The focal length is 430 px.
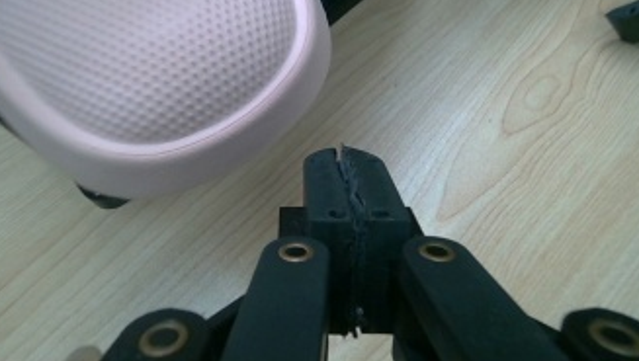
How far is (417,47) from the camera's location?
238 millimetres

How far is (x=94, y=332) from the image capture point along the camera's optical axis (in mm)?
187

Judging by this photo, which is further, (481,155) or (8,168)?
(8,168)

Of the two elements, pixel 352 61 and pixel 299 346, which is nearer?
pixel 299 346

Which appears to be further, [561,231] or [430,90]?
[430,90]

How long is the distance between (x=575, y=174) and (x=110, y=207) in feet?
0.738

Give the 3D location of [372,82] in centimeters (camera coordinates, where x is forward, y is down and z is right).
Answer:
(23.1, -5.3, 2.8)

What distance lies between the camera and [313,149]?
217 mm

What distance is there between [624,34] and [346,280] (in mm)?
222

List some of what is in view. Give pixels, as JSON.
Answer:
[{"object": "slipper", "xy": [135, 43]}]

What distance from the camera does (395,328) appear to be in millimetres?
82

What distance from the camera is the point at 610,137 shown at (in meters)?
0.206

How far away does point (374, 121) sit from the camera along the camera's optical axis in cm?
22.0

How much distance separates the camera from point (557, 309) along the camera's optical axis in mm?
177

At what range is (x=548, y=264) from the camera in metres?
0.184

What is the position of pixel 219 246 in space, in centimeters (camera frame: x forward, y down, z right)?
(19.9, 3.1, -4.7)

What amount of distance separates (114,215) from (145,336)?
0.570 ft

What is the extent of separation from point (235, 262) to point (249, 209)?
1.03 inches
